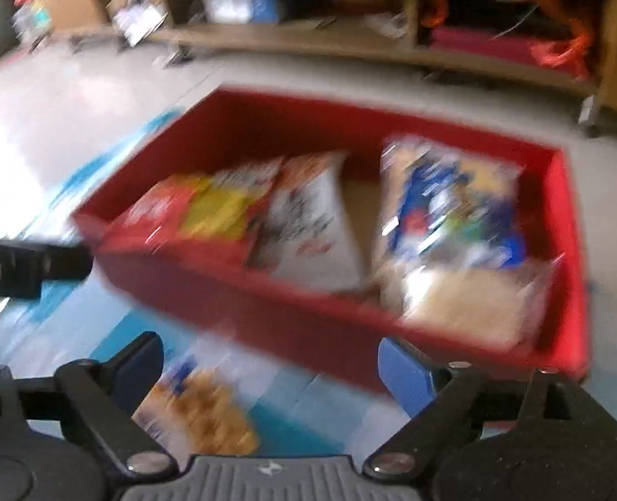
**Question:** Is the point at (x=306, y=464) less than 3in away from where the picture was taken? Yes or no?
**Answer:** Yes

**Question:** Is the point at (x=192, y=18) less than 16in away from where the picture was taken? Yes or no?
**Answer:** No

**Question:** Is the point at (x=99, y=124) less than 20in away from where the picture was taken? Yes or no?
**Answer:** No

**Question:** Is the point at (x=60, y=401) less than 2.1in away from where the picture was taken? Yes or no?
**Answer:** No

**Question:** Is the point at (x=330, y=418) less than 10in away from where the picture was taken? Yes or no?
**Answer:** Yes

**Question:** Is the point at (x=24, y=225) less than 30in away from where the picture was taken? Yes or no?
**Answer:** Yes

